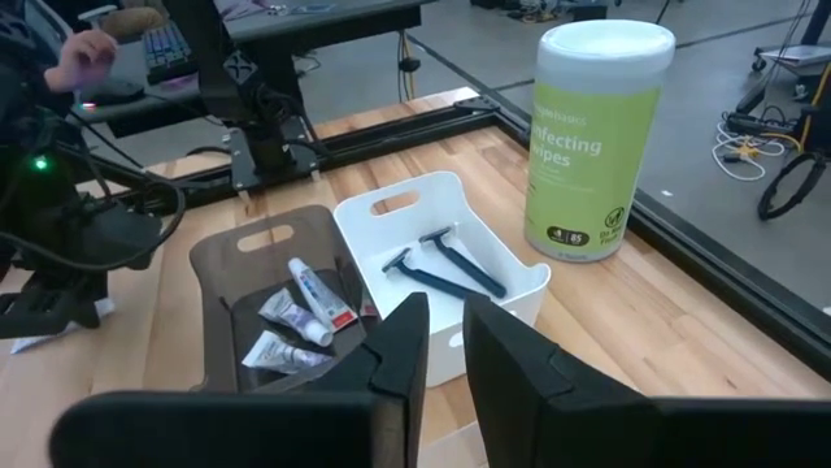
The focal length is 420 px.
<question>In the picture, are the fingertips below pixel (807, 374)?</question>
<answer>no</answer>
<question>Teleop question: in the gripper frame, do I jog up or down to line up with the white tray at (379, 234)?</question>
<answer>down</answer>
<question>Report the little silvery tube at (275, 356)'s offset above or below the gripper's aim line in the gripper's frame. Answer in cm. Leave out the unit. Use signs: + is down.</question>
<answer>16.9</answer>
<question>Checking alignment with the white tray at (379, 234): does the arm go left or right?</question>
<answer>left</answer>
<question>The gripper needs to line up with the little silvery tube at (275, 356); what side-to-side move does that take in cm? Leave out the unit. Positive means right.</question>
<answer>-12.9</answer>
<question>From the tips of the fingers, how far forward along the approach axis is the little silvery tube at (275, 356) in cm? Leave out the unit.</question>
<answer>20.7</answer>
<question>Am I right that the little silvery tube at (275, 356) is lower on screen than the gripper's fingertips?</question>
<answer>yes</answer>
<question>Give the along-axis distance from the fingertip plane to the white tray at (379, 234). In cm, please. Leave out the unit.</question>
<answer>34.0</answer>
